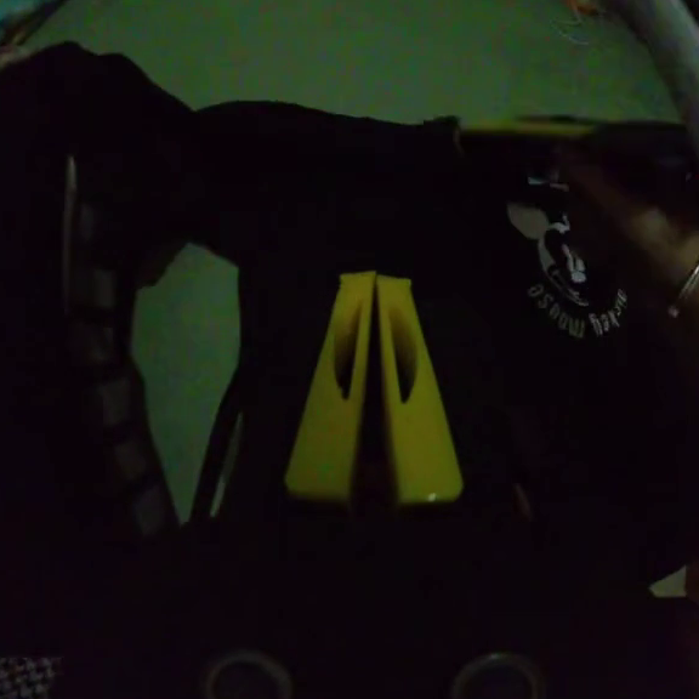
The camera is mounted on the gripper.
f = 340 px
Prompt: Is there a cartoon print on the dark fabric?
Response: Yes, a cartoon mouse.

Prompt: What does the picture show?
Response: A dim view of a gripper's yellow fingers in front of dark cloth with a cartoon mouse print, over a pale greenish surface.

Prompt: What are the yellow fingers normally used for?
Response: Gripping and picking up objects.

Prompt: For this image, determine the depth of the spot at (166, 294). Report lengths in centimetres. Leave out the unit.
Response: 27.7

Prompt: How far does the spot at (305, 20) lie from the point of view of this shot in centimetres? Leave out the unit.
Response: 37.9

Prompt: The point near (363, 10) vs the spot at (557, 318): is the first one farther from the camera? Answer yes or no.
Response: Yes

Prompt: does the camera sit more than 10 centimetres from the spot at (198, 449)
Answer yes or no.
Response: Yes

